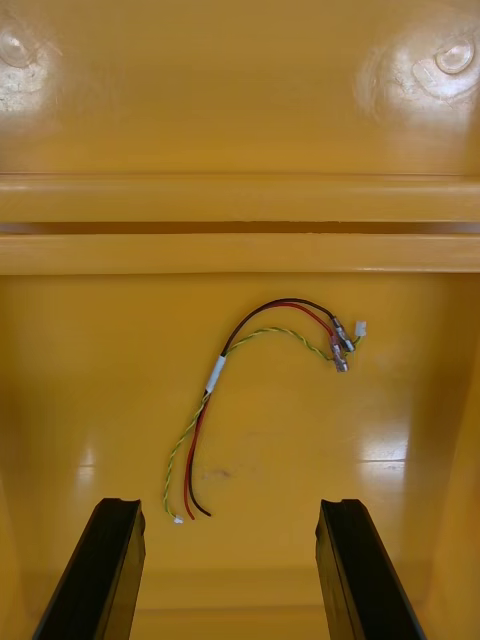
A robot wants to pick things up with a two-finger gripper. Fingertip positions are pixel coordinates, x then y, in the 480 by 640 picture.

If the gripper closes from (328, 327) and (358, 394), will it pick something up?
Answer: No

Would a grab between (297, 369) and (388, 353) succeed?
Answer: Yes

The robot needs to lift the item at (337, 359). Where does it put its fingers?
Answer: [[312, 348], [371, 344]]

